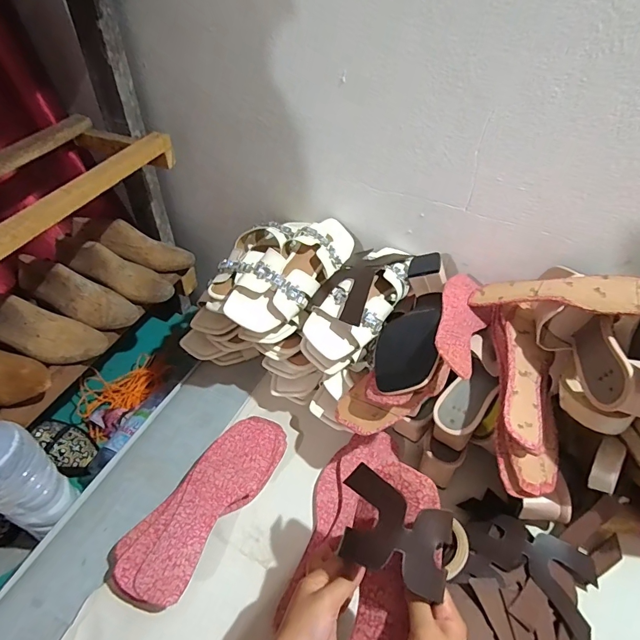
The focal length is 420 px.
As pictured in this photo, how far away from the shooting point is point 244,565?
0.52 m

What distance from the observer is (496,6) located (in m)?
0.45

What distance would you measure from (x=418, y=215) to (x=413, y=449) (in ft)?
1.19

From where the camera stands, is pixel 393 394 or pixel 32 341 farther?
pixel 32 341

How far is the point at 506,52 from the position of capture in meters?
0.47

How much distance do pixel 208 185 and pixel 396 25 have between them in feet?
1.57

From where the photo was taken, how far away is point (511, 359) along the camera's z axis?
1.715 ft

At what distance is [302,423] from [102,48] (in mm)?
651

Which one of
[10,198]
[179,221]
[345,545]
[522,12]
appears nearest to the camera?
[345,545]

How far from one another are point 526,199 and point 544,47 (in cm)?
18.0

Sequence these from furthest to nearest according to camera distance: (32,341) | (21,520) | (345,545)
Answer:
1. (32,341)
2. (21,520)
3. (345,545)

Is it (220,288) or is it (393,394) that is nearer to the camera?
(393,394)

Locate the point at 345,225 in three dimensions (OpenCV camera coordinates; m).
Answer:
(0.043, -0.163, 0.717)

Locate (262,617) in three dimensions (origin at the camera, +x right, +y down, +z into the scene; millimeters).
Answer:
(-67, 345, 482)

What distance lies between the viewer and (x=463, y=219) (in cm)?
62.6

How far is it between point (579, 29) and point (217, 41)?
1.554 ft

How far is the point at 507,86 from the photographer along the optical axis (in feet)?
1.62

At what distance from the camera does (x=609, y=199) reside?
521 mm

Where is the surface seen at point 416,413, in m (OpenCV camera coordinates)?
(0.140, 0.136, 0.604)

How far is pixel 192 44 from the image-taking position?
63.5 cm

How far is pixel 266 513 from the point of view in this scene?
0.56 m

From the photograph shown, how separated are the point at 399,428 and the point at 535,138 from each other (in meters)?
0.45
